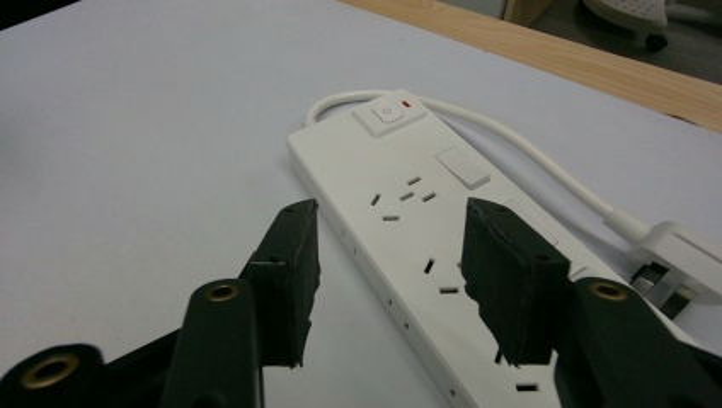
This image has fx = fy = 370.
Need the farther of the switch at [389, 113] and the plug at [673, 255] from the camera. The switch.
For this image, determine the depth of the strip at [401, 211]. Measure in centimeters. About 18.3 cm.
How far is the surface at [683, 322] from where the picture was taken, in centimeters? About 16.9 cm.
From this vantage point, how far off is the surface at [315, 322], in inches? About 6.9 in.
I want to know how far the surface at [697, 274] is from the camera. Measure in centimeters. About 15.0 cm.
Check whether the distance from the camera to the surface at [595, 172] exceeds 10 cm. Yep.
